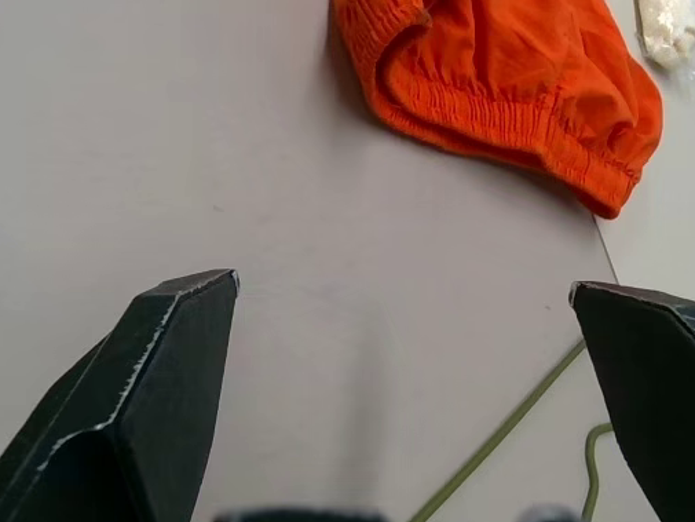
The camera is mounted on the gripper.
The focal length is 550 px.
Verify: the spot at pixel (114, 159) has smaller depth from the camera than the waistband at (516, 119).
yes
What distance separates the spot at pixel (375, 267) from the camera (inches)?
Approximately 8.2 inches.
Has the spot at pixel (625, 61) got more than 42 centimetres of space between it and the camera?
no
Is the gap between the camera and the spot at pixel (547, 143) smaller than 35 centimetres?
yes
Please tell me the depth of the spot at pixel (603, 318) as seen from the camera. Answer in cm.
It's about 9.0 centimetres away.
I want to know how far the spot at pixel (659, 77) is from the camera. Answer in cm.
The depth is 45.3 centimetres.
